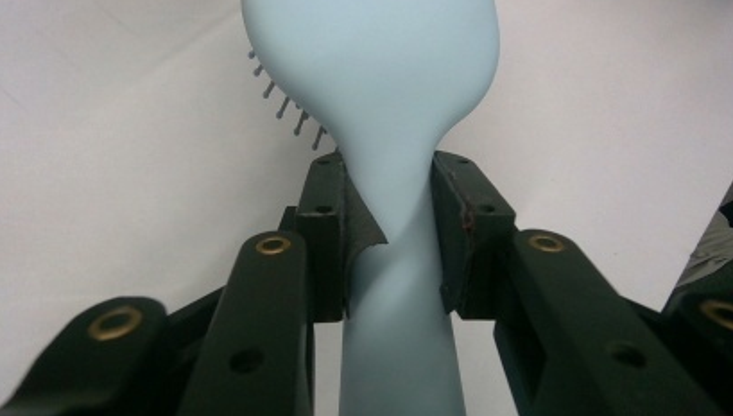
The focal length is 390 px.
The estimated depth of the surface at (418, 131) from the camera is 92 mm.
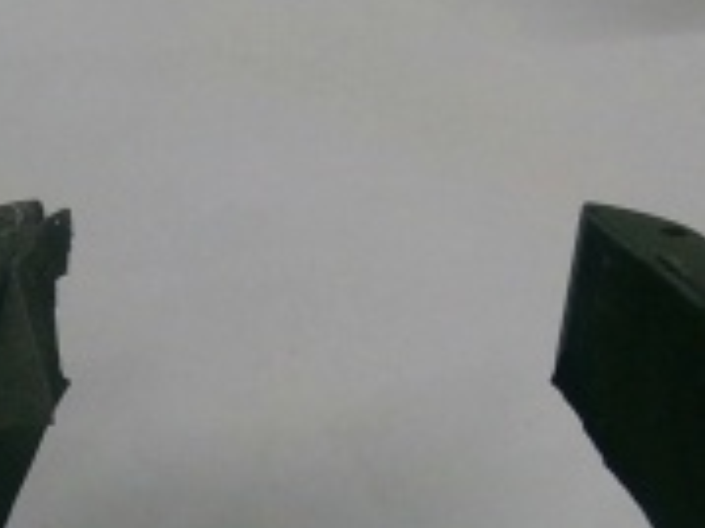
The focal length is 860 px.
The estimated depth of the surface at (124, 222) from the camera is 177 mm.
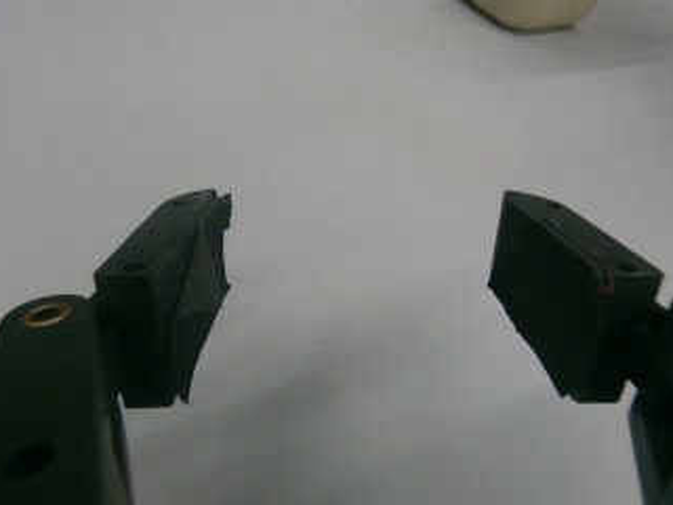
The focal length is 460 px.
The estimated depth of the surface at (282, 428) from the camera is 119 mm.
